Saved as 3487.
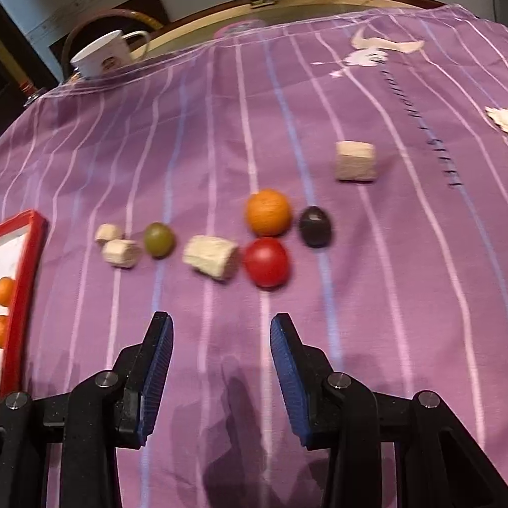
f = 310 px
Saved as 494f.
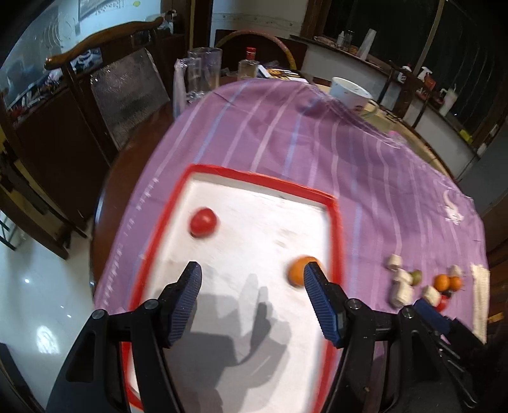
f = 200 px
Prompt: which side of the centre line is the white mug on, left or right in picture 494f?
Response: right

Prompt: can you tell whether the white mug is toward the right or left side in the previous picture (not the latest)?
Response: left

